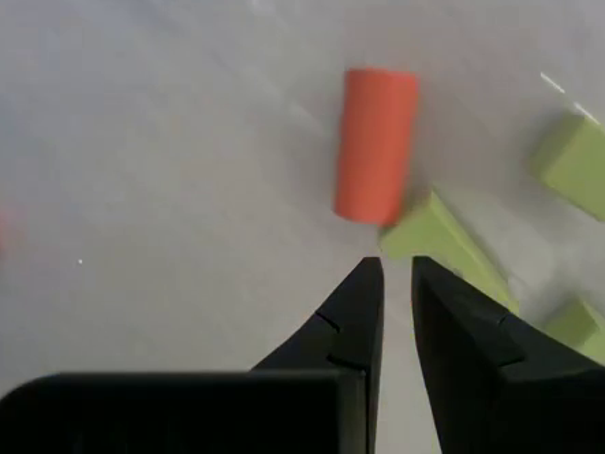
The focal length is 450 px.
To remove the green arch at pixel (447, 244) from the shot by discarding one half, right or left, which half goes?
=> Right
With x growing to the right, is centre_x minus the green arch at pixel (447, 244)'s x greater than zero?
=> No
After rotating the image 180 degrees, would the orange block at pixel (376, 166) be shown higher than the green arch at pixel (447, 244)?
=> No
